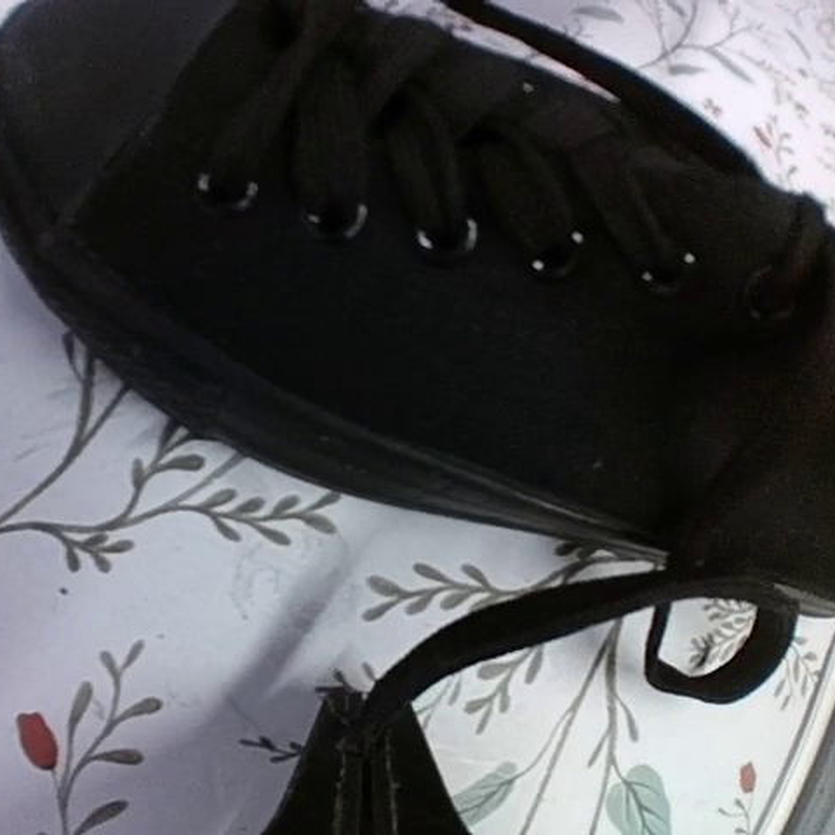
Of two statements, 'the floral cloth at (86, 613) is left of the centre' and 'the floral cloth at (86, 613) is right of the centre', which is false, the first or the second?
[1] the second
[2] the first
[1]
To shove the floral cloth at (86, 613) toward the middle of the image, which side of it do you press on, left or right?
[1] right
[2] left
[2]
